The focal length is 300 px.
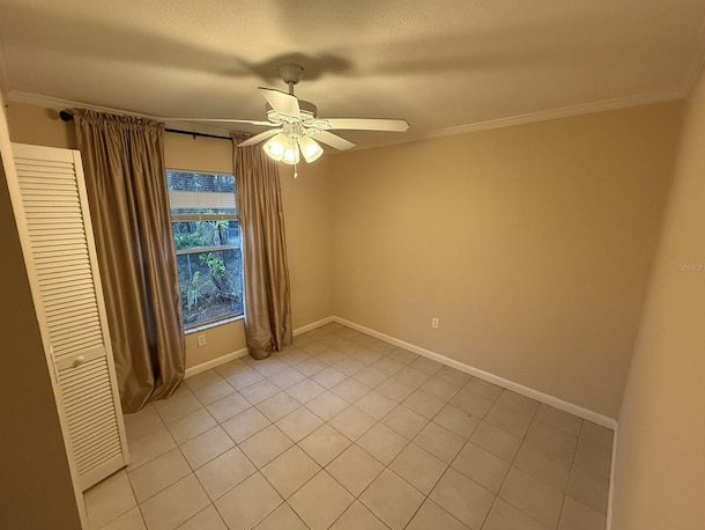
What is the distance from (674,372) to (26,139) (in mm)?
3583

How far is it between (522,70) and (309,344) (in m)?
3.20

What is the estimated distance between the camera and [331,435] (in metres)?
2.19

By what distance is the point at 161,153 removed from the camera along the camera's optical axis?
246 centimetres

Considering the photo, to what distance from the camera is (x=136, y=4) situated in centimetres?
105

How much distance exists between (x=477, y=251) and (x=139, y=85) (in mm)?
2770

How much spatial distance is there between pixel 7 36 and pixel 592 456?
3.85m

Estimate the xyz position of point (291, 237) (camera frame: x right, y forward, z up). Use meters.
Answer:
(-0.75, 3.65, 0.33)

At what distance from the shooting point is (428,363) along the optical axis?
3158mm

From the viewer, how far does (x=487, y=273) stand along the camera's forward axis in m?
2.71

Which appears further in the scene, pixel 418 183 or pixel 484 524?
pixel 418 183

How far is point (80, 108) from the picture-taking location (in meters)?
2.05

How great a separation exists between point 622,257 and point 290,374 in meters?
2.90

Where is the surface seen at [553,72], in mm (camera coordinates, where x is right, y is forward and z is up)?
(1052, 1559, 1011)

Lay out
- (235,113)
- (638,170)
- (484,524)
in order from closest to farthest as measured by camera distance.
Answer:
(484,524), (638,170), (235,113)

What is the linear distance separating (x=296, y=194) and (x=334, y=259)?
103 cm

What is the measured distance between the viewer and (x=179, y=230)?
2823 mm

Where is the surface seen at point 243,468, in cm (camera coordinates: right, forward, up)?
(-71, 192, -132)

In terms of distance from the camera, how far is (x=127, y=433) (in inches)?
87.0

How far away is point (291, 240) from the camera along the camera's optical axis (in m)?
3.66

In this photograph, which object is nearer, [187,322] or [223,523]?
[223,523]

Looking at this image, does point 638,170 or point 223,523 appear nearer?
point 223,523

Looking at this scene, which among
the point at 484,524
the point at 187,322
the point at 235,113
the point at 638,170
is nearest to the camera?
the point at 484,524
